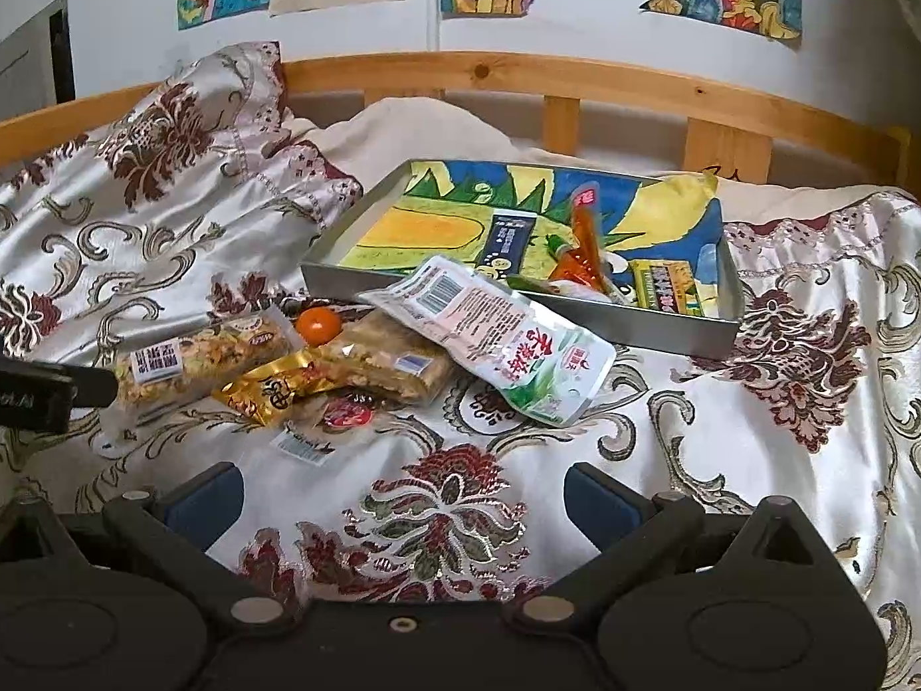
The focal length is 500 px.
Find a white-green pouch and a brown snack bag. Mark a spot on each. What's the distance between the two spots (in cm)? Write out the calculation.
White-green pouch: at (504, 347), depth ≈ 30.9 cm
Brown snack bag: at (391, 365), depth ≈ 28.1 cm
Offset in the image plane ≈ 7.1 cm
Depth offset = 30.9 − 28.1 = 2.8 cm
Total distance = √(offset in the image plane² + depth offset²) = √(7.1² + 2.8²) = 7.6 cm
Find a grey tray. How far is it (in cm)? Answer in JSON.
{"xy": [331, 274], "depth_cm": 40.5}
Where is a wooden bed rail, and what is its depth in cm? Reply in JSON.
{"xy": [597, 82], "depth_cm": 51.8}
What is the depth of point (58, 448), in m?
0.230
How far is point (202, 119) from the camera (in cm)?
52.6
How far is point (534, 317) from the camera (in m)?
0.322
